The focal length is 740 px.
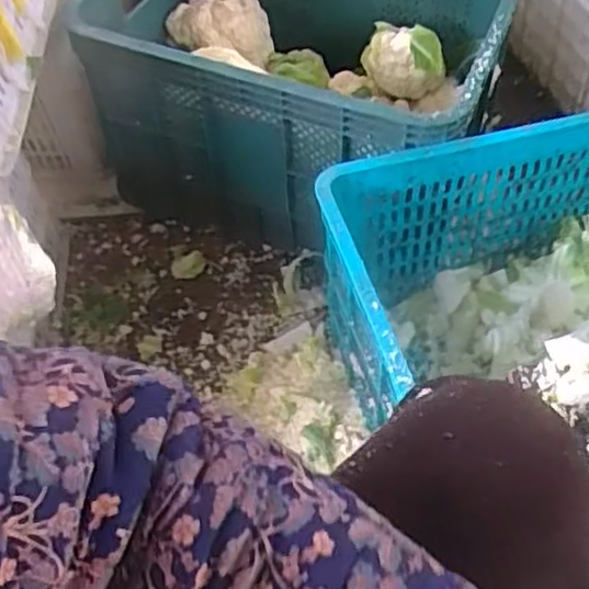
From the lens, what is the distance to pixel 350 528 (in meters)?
0.29

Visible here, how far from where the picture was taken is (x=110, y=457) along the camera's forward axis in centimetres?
27.4

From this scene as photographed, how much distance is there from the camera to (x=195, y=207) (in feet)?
3.58

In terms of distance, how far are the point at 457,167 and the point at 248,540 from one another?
0.63 metres

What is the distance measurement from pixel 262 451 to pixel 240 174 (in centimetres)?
72.0

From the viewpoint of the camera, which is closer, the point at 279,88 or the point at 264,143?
the point at 279,88

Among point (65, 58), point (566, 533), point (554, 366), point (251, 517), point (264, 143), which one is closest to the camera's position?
point (251, 517)

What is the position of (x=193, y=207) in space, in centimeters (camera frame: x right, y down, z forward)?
(-14.6, -12.7, 109.2)

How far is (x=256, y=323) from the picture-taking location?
3.374 ft

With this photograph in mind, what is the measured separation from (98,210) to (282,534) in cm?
95.4

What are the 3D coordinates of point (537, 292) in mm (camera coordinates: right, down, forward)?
(312, -3, 921)

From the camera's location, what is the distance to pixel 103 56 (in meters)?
0.89

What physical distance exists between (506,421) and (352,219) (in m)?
0.51

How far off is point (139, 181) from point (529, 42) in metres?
0.73

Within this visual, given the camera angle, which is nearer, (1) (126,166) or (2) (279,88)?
(2) (279,88)

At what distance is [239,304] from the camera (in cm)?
104.8

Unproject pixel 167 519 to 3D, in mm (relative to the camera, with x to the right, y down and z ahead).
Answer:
(-45, 80, 271)

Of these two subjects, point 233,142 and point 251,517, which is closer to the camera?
point 251,517

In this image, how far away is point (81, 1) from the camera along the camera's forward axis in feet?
3.15

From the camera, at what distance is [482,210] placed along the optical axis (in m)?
0.89

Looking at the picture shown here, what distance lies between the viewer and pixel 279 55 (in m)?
1.10

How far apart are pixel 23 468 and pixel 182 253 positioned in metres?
0.88

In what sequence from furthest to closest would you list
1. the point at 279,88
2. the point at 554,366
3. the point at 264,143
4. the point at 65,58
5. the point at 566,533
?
the point at 65,58 → the point at 264,143 → the point at 279,88 → the point at 554,366 → the point at 566,533
